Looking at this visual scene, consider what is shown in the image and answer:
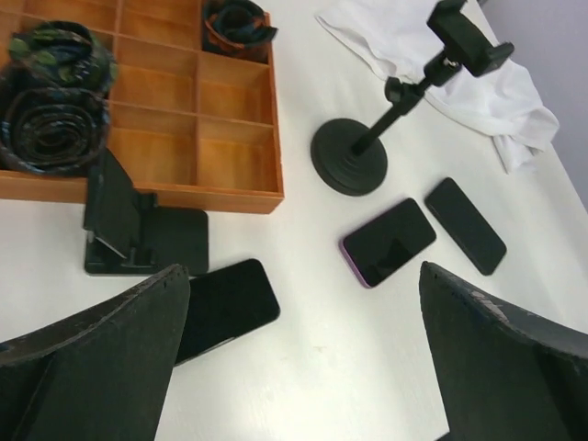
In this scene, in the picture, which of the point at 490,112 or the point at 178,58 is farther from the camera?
the point at 490,112

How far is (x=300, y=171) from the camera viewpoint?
19.69 inches

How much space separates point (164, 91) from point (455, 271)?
0.437 metres

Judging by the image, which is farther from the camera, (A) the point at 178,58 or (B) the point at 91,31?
(A) the point at 178,58

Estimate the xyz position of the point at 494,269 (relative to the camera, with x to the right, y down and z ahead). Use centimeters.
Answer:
(29.0, 7.1, 56.0)

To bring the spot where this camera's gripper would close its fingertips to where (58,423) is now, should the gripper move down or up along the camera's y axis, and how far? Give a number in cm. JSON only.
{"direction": "down", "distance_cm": 1.7}

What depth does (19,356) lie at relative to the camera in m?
0.069

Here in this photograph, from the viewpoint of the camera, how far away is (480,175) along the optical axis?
24.66 inches

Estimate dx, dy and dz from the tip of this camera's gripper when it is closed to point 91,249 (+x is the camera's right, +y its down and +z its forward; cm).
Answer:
(-18.8, 0.7, 21.8)

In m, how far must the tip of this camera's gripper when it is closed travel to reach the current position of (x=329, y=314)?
0.313

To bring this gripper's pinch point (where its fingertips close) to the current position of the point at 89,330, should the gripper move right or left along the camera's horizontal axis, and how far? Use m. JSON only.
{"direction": "left", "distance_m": 0.047}

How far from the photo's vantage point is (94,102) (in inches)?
14.34

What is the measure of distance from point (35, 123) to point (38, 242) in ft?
0.350

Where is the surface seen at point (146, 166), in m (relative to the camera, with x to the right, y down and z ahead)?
(-0.155, -0.057, 0.424)

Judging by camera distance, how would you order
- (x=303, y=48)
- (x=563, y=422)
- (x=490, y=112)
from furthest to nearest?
(x=490, y=112)
(x=303, y=48)
(x=563, y=422)

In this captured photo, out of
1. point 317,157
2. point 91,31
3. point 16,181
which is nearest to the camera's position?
point 16,181

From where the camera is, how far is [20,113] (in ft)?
1.144

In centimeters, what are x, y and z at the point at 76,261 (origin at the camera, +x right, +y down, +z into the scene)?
(-20.0, 3.8, 37.1)

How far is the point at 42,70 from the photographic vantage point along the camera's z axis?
0.350m

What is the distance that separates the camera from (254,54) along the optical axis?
0.457 m

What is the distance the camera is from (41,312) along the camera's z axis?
348 mm

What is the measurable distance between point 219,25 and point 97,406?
444 millimetres

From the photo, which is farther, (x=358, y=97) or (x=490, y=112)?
(x=490, y=112)

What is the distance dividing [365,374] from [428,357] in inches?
3.66

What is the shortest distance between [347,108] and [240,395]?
0.398 meters

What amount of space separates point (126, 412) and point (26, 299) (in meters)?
0.314

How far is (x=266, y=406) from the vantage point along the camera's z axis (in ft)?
1.279
